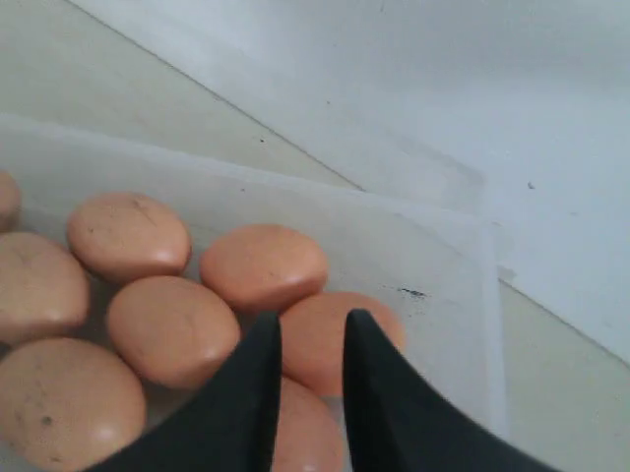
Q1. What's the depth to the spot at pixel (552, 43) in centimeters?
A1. 19.2

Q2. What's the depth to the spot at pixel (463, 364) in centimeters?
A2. 24.1

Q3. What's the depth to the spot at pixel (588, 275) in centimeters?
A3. 24.2

